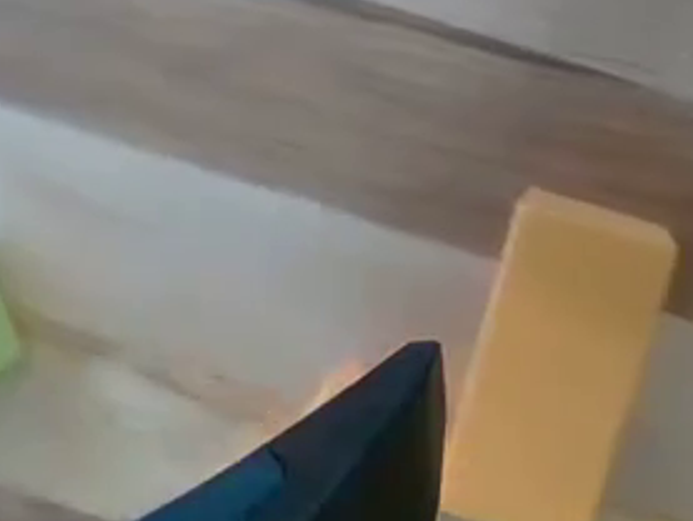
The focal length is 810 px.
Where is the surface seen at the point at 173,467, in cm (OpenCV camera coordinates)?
(-3.8, 4.7, 20.3)

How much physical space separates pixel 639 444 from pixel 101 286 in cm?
12.4

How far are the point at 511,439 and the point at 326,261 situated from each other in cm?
5.7

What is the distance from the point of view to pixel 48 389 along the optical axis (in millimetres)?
207

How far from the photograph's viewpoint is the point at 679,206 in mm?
158

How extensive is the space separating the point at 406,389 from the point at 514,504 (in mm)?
74

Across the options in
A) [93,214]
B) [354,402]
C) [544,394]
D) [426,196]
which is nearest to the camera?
[354,402]

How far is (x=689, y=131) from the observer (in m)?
0.154

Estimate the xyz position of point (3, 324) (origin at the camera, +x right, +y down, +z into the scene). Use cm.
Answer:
(-7.3, 1.4, 20.1)

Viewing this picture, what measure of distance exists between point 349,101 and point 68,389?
9.4cm

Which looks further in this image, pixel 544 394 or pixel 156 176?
pixel 156 176

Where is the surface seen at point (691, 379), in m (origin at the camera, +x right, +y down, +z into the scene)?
(0.074, 0.026, 0.164)

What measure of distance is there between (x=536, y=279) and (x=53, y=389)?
0.394 ft

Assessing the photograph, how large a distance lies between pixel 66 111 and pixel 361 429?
13.4 cm

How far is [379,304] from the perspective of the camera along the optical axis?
0.180 metres

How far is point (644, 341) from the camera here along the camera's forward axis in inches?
5.48

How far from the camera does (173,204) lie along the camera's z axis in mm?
188

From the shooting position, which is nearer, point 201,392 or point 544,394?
point 544,394

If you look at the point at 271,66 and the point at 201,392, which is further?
the point at 201,392

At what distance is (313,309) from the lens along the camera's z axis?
0.606ft

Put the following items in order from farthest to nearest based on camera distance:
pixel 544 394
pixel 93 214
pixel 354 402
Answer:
pixel 93 214, pixel 544 394, pixel 354 402

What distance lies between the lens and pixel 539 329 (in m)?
0.145

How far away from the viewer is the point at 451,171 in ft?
0.556
